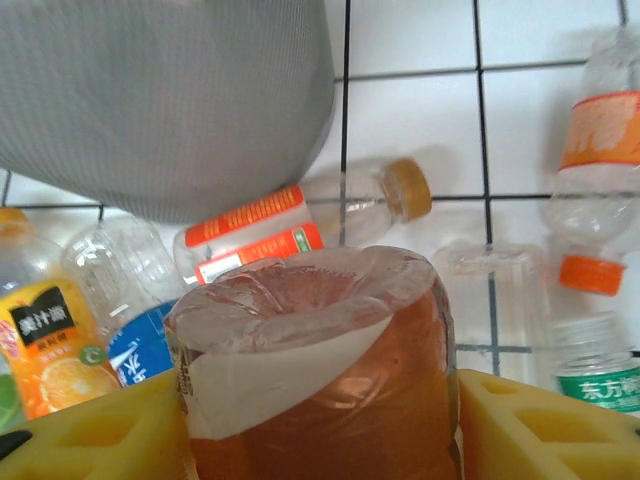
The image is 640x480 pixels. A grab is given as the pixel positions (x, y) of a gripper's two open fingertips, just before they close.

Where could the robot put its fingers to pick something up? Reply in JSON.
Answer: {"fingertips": [[368, 207], [440, 191]]}

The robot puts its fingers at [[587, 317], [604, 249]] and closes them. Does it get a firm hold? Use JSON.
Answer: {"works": false, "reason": "blocked"}

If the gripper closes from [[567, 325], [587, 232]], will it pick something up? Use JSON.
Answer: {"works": false, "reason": "blocked"}

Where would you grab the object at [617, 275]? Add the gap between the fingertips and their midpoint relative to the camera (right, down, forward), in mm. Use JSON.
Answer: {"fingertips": [[535, 261], [627, 291]], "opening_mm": 53, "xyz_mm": [161, 20, 242]}

